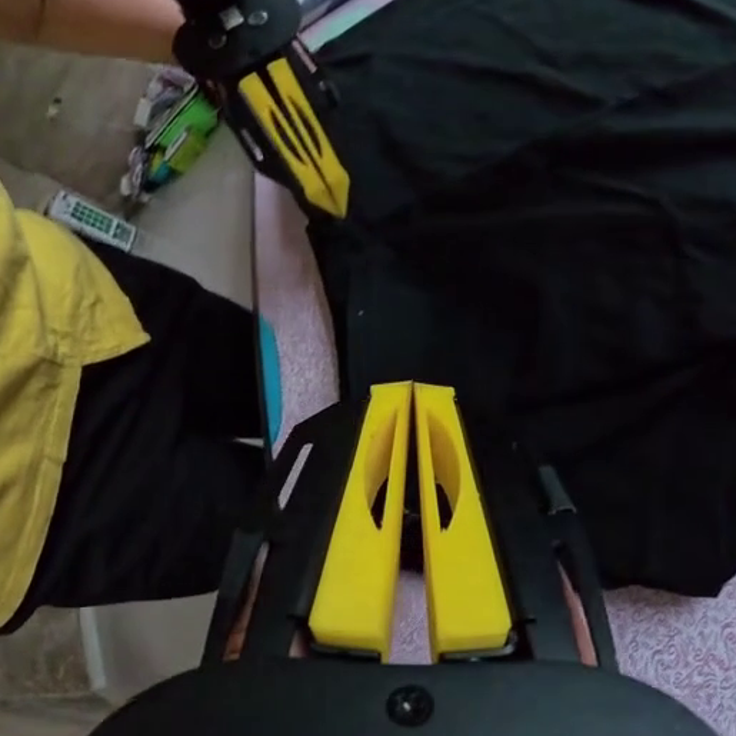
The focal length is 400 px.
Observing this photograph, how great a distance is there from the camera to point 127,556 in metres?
0.28

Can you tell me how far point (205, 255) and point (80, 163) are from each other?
6.372ft

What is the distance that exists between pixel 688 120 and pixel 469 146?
157 mm

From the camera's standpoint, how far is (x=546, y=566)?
0.204 feet

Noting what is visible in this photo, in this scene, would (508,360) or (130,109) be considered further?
(130,109)

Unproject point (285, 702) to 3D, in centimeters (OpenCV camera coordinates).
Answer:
(-1.2, 4.4, 4.2)

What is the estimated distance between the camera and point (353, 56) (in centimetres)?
41.6

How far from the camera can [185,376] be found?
1.206ft

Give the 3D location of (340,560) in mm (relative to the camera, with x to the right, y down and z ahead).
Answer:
(-5, 35, 68)

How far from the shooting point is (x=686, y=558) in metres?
0.13

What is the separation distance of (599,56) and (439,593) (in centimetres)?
37.7

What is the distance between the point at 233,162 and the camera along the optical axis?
5.673 feet

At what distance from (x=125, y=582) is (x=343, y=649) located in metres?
0.33

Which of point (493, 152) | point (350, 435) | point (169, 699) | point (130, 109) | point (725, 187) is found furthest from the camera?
point (130, 109)

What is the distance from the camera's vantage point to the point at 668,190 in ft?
0.57

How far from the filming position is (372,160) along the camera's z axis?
33.1 cm

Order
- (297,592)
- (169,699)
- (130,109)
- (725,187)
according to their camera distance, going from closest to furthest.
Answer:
(169,699) → (297,592) → (725,187) → (130,109)

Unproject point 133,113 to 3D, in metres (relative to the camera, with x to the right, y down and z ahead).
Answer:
(-1.577, -1.688, 2.148)

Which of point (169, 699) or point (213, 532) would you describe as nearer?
point (169, 699)

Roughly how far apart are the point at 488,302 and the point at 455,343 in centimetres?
3.2

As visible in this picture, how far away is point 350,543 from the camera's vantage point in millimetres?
71

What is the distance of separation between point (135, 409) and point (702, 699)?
431 millimetres

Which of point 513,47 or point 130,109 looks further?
point 130,109
